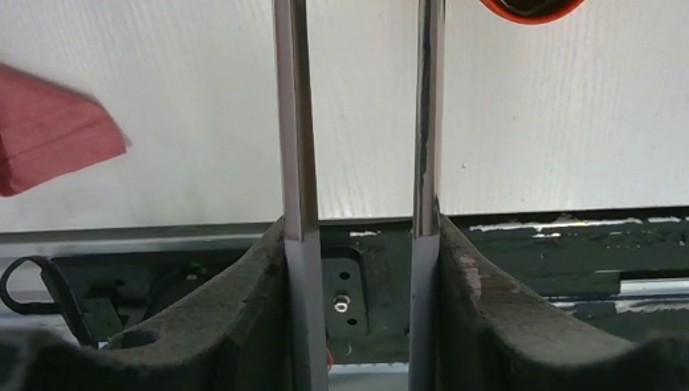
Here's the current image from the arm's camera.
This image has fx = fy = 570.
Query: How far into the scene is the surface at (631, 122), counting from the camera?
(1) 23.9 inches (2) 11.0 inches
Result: (2) 11.0 inches
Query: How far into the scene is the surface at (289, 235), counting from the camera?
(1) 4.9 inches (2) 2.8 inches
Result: (1) 4.9 inches
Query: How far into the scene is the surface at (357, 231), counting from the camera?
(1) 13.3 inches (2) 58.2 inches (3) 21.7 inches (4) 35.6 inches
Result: (1) 13.3 inches
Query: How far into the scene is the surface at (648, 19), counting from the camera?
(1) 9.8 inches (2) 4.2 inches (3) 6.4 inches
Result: (1) 9.8 inches
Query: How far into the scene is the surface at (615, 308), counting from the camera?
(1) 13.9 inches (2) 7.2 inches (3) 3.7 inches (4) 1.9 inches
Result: (1) 13.9 inches
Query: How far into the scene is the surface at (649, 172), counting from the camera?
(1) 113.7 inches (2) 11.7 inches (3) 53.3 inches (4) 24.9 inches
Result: (2) 11.7 inches
